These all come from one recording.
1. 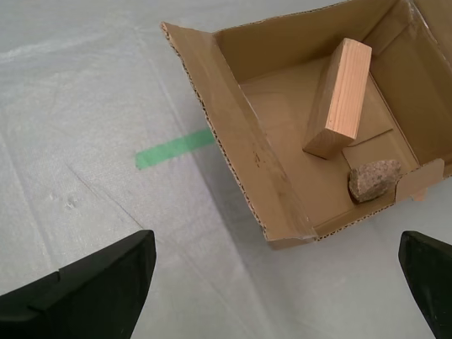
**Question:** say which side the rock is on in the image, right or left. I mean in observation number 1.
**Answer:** right

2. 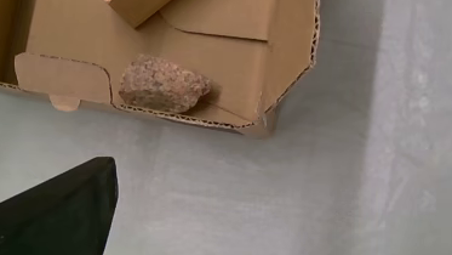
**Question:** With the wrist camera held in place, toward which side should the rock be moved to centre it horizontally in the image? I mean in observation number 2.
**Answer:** right

